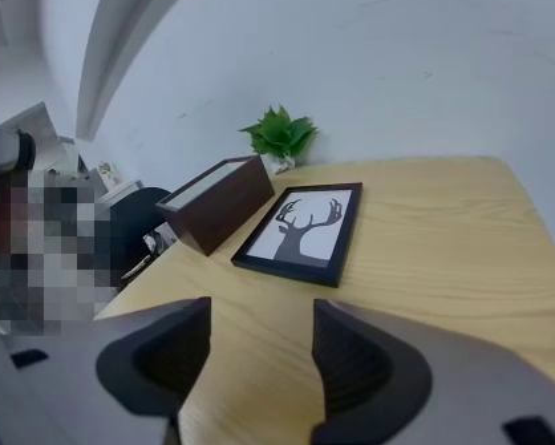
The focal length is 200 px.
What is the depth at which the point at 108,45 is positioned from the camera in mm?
553

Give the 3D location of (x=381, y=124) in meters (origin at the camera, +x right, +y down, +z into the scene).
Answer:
(0.225, -0.203, 0.373)

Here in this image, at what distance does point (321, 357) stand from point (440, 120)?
1.467ft

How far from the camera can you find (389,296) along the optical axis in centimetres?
19.0

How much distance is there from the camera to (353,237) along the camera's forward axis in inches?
10.69

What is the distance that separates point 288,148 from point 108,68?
1.267 meters

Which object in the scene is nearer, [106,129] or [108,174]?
[106,129]

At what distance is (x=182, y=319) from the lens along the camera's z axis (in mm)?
69

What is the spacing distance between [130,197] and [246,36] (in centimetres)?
80.9

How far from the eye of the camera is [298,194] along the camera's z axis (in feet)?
1.276

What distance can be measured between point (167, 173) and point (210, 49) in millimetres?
786

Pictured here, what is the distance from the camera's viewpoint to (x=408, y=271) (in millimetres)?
203

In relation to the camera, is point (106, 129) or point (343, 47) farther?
point (106, 129)

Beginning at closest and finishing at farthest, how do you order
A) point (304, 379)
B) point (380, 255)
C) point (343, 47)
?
point (304, 379) < point (380, 255) < point (343, 47)

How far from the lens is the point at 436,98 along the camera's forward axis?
285mm

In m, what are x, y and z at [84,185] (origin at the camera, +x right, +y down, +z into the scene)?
(-1.664, -0.286, 1.267)

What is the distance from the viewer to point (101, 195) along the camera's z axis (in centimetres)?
140.6

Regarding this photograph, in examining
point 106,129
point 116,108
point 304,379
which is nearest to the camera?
point 304,379

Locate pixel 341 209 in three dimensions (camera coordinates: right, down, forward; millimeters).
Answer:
(101, -20, 310)

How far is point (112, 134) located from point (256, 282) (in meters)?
1.813

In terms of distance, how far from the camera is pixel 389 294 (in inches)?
7.57

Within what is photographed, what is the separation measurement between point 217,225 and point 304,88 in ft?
1.195

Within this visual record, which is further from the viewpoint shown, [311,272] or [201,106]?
[201,106]
